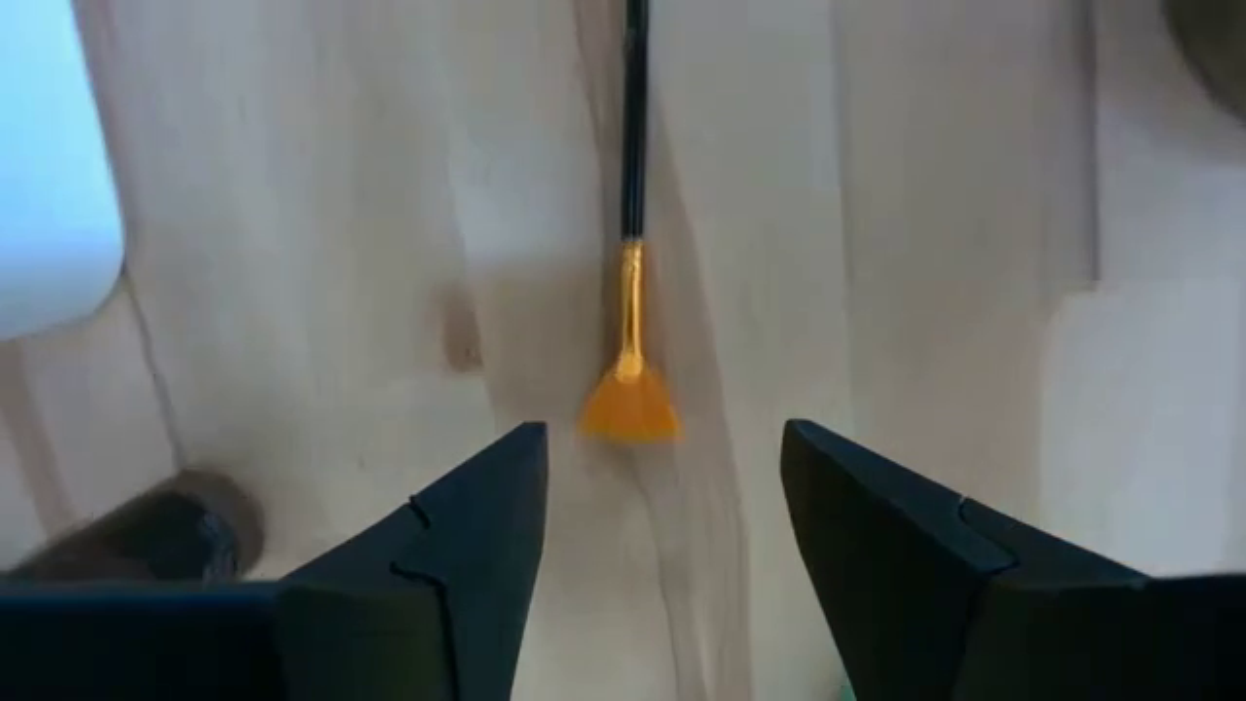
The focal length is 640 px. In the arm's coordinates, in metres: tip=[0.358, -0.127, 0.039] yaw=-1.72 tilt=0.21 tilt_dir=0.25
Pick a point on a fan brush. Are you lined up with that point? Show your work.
Fan brush: pixel (627, 273)
Going straight down, the gripper lands at: (679, 388)
Gap right in the image ~ -0.012 m
Gap up in the image ~ 0.027 m
Image right, in the arm's axes = (cos(yaw), sin(yaw)) = (cos(-1.72), sin(-1.72)) = (-0.149, -0.989)
Image up, in the arm's axes = (-sin(yaw), cos(yaw)) = (0.989, -0.149)
Move = gap right * image right + gap up * image up = -0.012 * (-0.149, -0.989) + 0.027 * (0.989, -0.149) = (0.028, 0.008) m
Goal = tip + move = (0.358, -0.127) + (0.028, 0.008) = (0.386, -0.119) m
Length of the move = sqrt(0.028**2 + 0.008**2) = 0.029 m
Lined up (within 0.02 m)? 0.029 >= 0.02, so no
